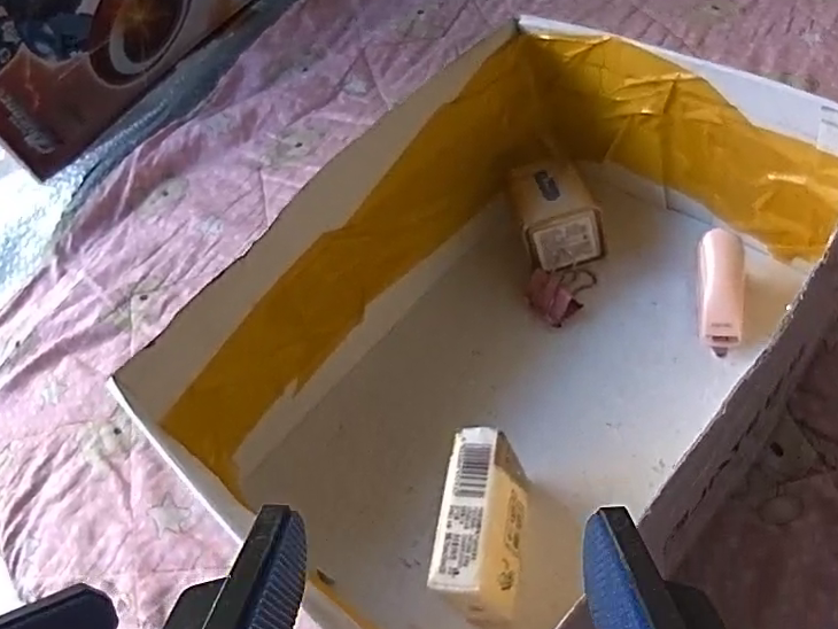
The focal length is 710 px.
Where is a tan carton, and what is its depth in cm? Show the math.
Location: (558, 211)
Edge pixels: (538, 163), (576, 265)
Span in the image = sqrt((576 - 538)**2 + (265 - 163)**2) = 109 px
Physical span ~ 6.4 cm
Depth = focal length * physical span / span in the image = 710 * 6.4 / 109 = 41.7 cm
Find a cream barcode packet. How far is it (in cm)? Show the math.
Location: (481, 527)
Edge pixels: (469, 611), (496, 431)
Span in the image = sqrt((496 - 469)**2 + (611 - 431)**2) = 182 px
Physical span ~ 7.8 cm
Depth = focal length * physical span / span in the image = 710 * 7.8 / 182 = 30.4 cm
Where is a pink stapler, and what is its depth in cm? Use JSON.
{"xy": [722, 286], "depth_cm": 34.0}
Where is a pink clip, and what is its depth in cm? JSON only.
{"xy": [558, 297], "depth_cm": 39.6}
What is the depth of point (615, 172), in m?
0.43
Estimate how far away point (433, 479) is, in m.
0.36
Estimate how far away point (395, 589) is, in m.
0.33
